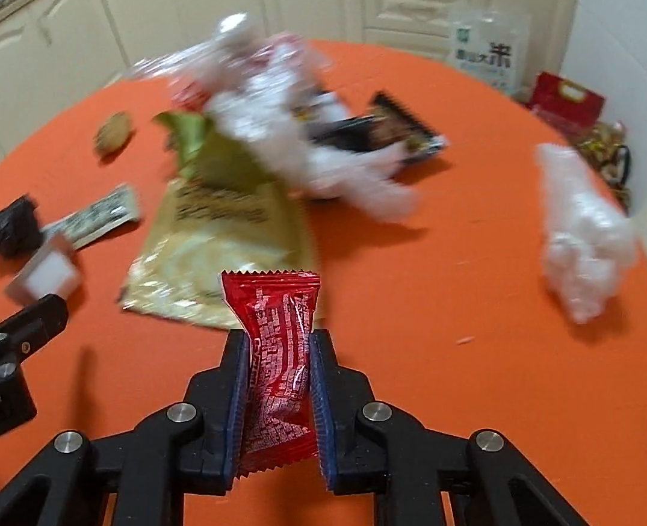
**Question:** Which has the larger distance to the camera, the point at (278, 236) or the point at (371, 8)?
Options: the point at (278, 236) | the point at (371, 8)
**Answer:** the point at (371, 8)

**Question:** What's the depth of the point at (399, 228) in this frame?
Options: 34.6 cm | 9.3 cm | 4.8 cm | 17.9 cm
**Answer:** 17.9 cm

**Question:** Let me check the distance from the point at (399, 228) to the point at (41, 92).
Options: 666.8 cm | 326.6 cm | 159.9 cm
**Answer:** 159.9 cm

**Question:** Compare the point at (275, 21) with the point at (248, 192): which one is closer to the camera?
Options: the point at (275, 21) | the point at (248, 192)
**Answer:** the point at (248, 192)

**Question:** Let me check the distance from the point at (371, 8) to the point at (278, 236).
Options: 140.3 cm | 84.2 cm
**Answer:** 140.3 cm

